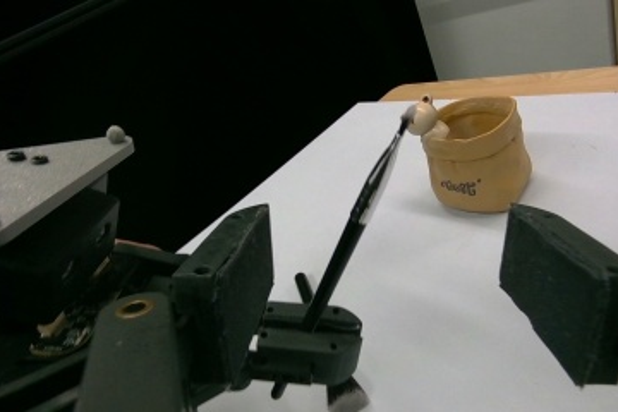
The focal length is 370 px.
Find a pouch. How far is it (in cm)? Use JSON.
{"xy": [476, 162], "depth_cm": 28.2}
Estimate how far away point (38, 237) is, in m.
0.115
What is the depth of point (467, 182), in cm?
29.7
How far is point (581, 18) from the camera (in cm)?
123.7
